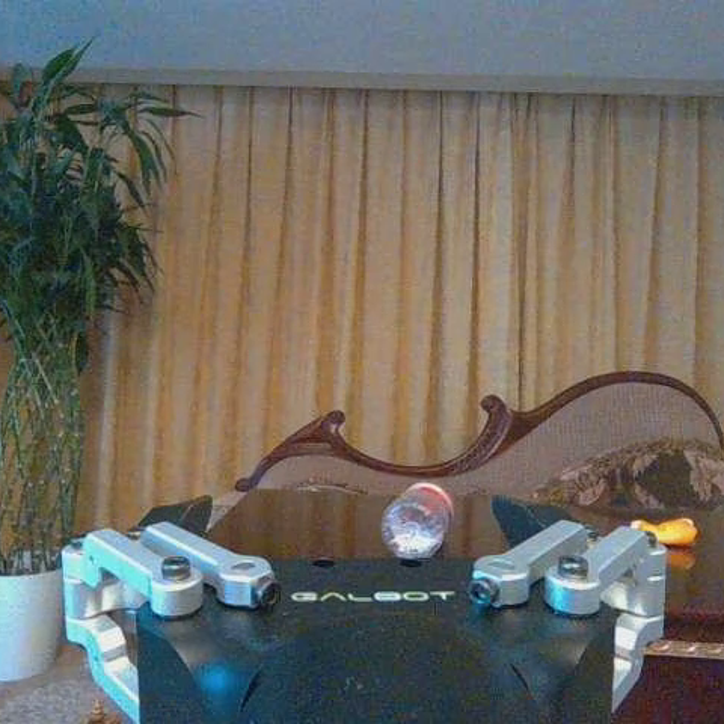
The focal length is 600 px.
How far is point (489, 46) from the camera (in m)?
2.27
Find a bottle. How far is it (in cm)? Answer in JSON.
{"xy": [417, 519], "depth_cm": 59.2}
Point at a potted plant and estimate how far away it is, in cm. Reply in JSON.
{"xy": [41, 230], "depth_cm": 195.0}
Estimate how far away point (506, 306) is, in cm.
261.5
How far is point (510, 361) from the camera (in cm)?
263.2
